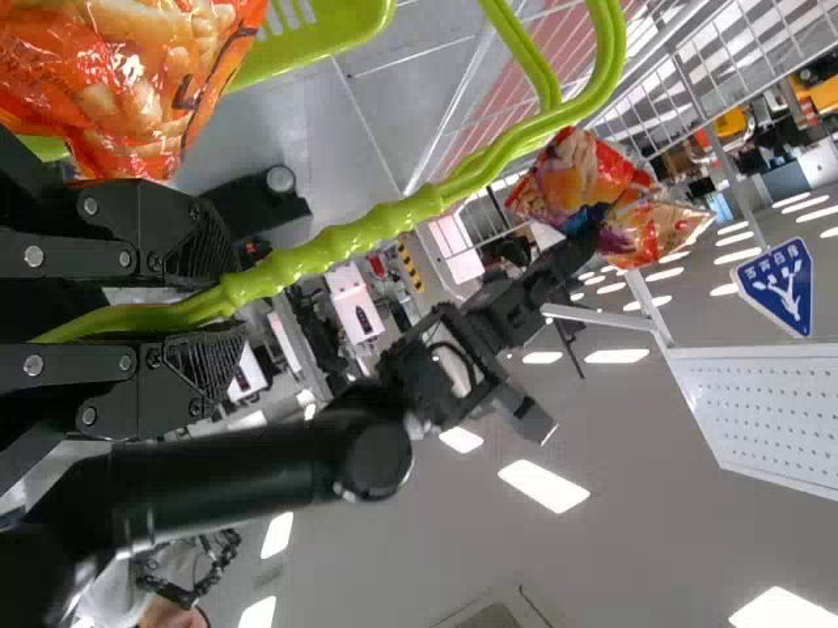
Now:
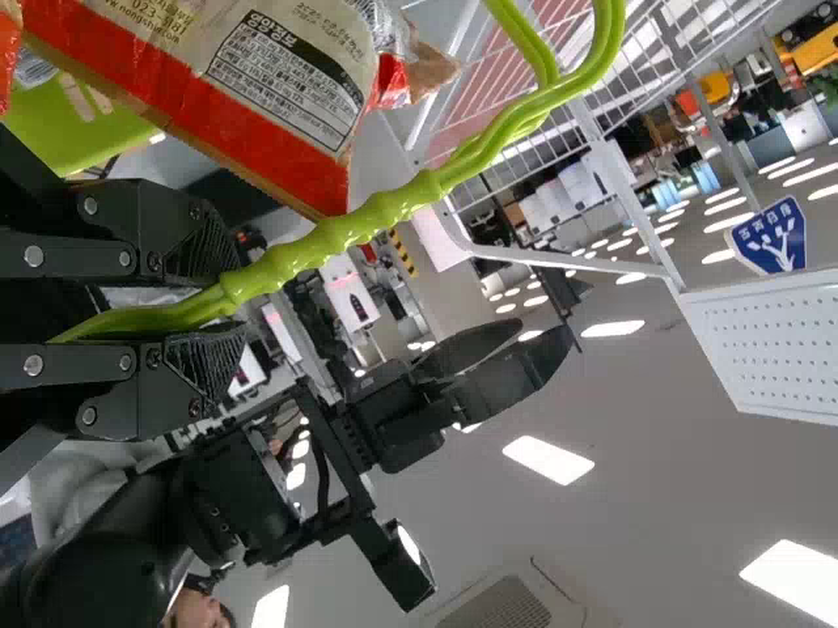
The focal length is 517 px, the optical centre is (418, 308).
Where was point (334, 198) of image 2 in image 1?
moved
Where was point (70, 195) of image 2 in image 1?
on the gripper
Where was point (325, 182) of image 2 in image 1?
moved
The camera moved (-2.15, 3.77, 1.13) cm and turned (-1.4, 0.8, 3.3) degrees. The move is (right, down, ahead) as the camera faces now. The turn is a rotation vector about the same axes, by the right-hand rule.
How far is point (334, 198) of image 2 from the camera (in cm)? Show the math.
Match in image 1: it moved, so can't triangulate
Depth ~ 17.9 cm
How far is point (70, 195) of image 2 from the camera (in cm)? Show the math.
Match in image 1: it moves with the camera, so can't triangulate
Depth ~ 12.4 cm
